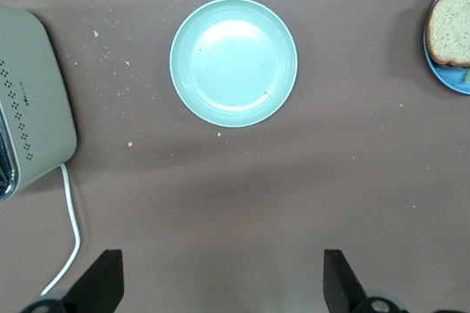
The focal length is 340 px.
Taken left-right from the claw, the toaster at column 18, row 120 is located 10.5 inches to the left.
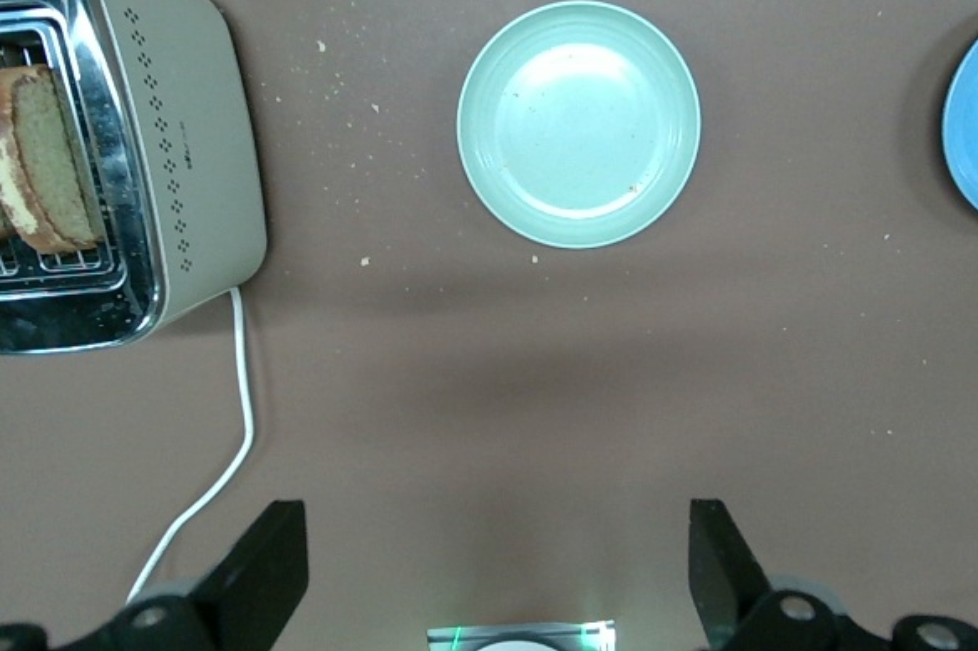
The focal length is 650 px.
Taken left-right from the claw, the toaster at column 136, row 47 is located 9.4 inches to the left.
